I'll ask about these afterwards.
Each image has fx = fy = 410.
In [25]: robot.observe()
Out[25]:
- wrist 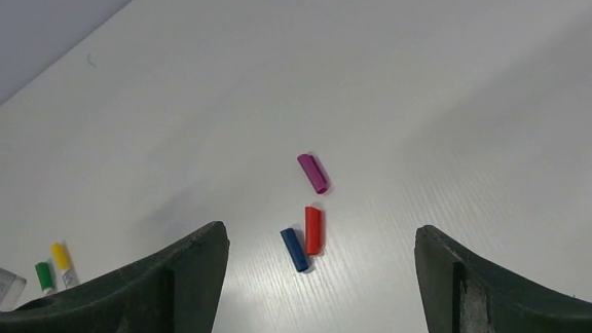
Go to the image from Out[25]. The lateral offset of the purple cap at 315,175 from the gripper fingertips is 0.7 inches left.
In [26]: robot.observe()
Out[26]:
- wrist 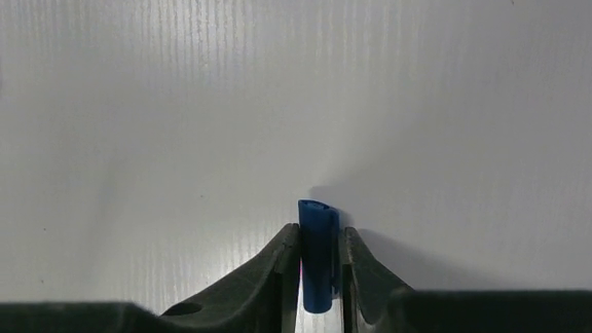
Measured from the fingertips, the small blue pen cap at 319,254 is 0.4 inches away.
